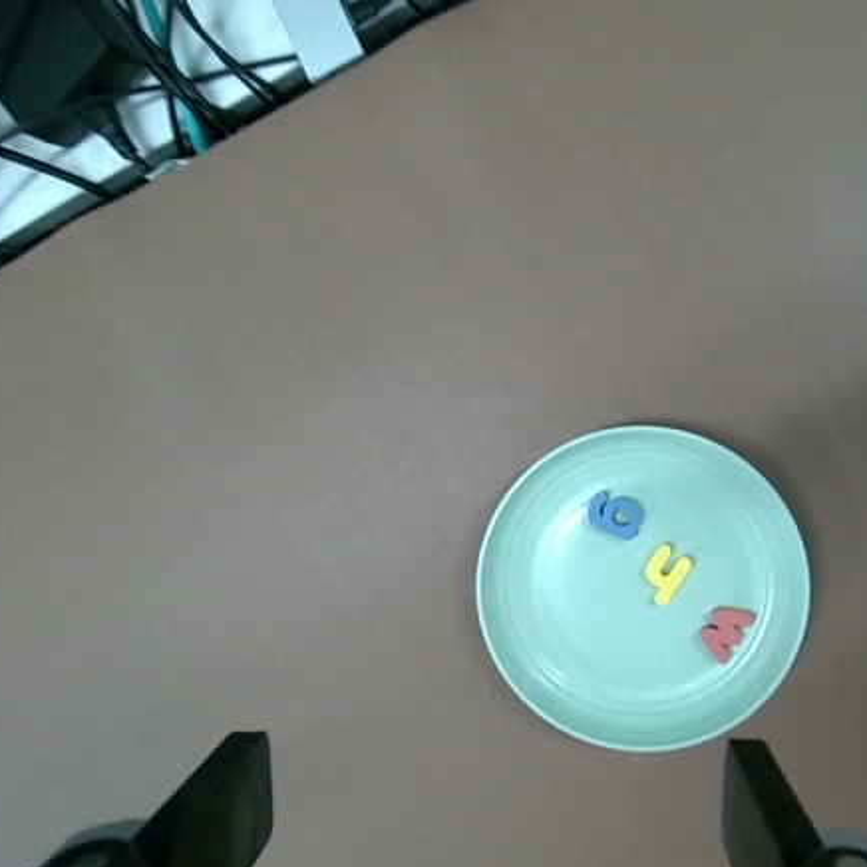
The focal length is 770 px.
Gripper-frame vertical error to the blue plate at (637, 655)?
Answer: Down 7.2 cm.
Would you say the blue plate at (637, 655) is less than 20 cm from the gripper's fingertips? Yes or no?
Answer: No.
